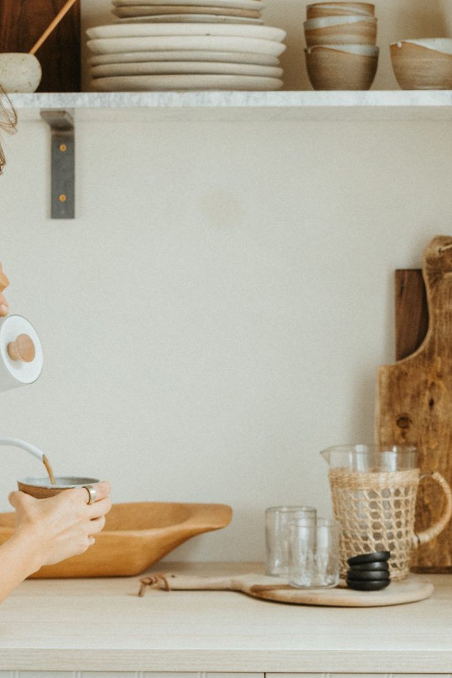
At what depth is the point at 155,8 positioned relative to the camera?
80.5 inches

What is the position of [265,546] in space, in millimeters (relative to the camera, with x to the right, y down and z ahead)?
(59, 311, 2214)

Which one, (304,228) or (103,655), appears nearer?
(103,655)

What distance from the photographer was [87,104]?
2055mm

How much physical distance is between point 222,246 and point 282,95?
0.33 m

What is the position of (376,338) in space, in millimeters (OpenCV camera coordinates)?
(234, -2, 2278)

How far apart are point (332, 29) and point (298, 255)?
37 centimetres

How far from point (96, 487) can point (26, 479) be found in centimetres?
60

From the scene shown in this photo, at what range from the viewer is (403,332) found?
2250mm

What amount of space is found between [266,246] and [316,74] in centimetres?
30

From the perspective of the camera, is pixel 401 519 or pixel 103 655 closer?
pixel 103 655

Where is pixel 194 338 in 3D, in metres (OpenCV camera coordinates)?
(-0.05, 0.00, 2.28)

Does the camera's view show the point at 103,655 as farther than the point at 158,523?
No

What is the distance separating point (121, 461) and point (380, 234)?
54 cm

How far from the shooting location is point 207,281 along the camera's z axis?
2.28 metres

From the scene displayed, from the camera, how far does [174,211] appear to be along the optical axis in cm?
228

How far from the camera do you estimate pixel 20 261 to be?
2.29 metres

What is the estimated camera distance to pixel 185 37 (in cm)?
203

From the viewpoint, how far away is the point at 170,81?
6.70ft

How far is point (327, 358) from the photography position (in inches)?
89.8

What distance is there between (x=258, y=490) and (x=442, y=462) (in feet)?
0.95
